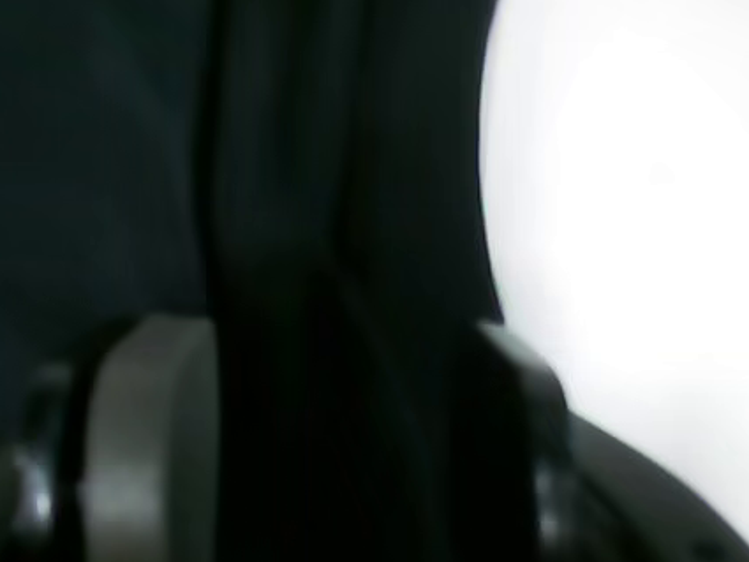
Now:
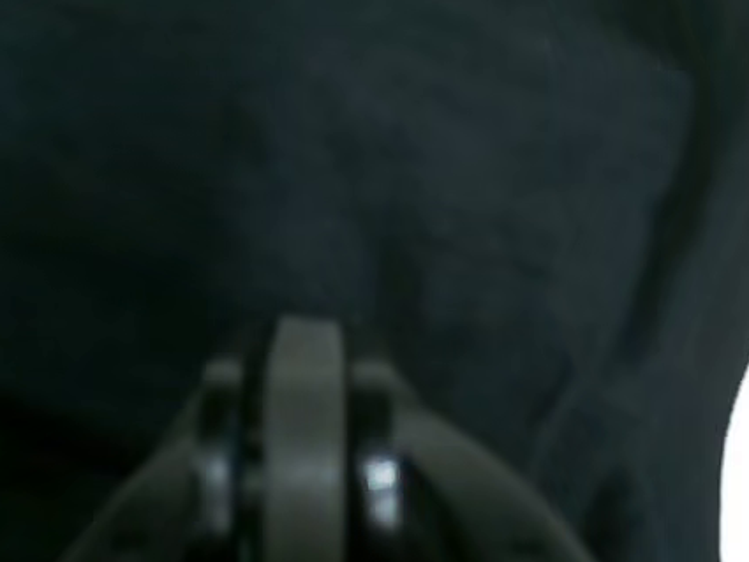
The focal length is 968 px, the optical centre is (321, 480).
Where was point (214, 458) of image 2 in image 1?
on the gripper
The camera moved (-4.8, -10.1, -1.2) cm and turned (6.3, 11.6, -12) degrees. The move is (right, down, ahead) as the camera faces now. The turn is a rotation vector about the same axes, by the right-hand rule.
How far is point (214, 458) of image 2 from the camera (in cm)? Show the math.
In image 1: it moves with the camera, so can't triangulate
Estimated depth ≈ 9.8 cm
